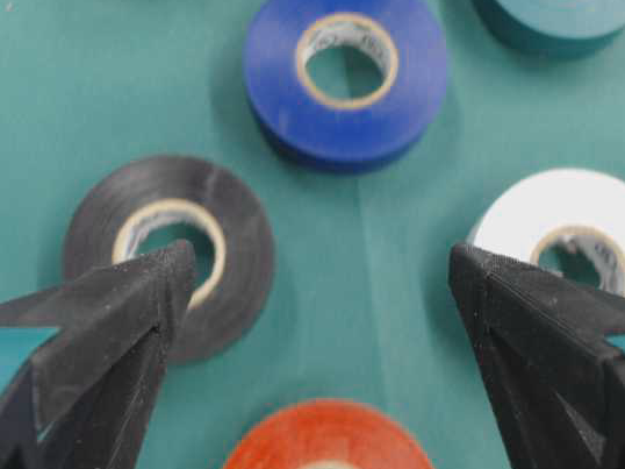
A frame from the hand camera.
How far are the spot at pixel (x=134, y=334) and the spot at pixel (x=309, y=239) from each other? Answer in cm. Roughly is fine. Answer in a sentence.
Going straight from the spot at pixel (x=134, y=334) to the spot at pixel (x=309, y=239) covers 15 centimeters.
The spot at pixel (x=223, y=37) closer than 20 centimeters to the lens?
No.
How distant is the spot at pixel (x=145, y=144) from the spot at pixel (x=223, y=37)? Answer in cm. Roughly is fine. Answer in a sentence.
The Euclidean distance from the spot at pixel (x=223, y=37) to the spot at pixel (x=145, y=144) measures 5 centimeters.
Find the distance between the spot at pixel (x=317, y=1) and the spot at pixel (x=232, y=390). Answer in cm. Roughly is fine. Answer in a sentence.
As the crow flies, the spot at pixel (x=317, y=1) to the spot at pixel (x=232, y=390) is 14 centimeters.
